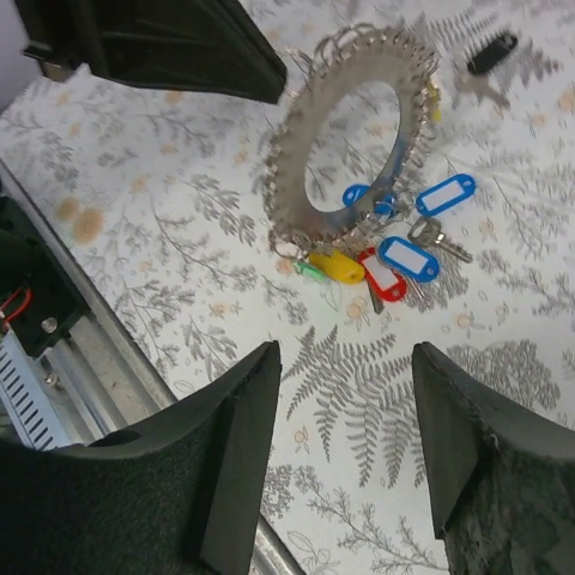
Is the yellow key at (338,266) outside the sphere of radius 12 cm centered on the gripper fingertips? -> yes
In reach or out of reach: with a 13 cm straight-line reach from the fingertips, is the plain silver key at (425,232) within reach? -> no
Which lateral direction decreases the gripper's distance from the blue key at (458,188)? -> right
